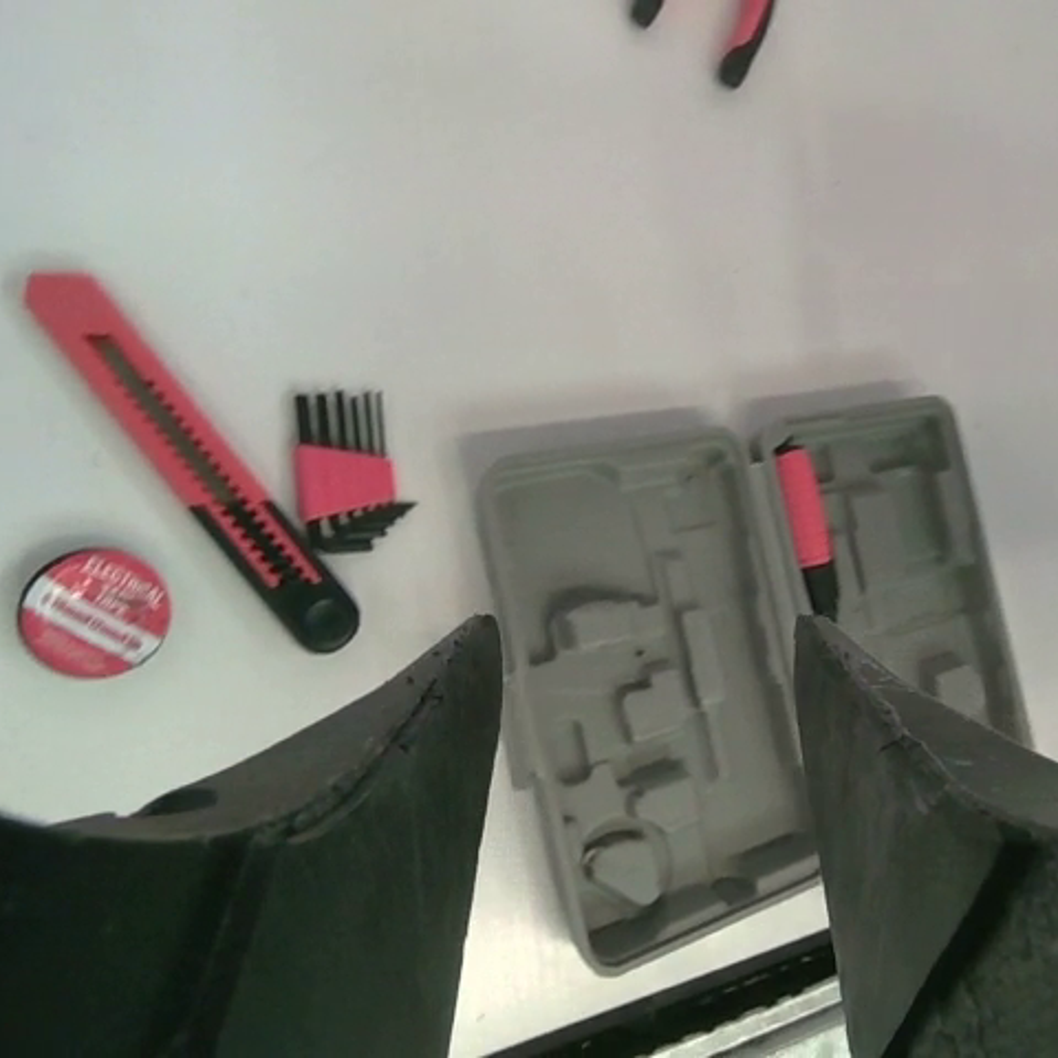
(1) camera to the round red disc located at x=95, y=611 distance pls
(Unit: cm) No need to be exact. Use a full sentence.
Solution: The distance from the camera to the round red disc located at x=95, y=611 is 28 cm.
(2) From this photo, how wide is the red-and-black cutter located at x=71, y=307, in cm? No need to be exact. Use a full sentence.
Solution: The width of the red-and-black cutter located at x=71, y=307 is 2 cm.
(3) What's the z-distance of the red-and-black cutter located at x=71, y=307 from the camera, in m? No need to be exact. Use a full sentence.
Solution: The depth of the red-and-black cutter located at x=71, y=307 is 0.29 m.
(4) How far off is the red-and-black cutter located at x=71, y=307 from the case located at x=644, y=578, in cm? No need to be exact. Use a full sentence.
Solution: The case located at x=644, y=578 and the red-and-black cutter located at x=71, y=307 are 23 cm apart.
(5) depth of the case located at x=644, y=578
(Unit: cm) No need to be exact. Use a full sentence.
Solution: From where the picture was taken, the case located at x=644, y=578 is about 37 cm away.
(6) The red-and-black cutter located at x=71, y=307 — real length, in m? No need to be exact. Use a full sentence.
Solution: The estimate for the length of the red-and-black cutter located at x=71, y=307 is 0.16 m.
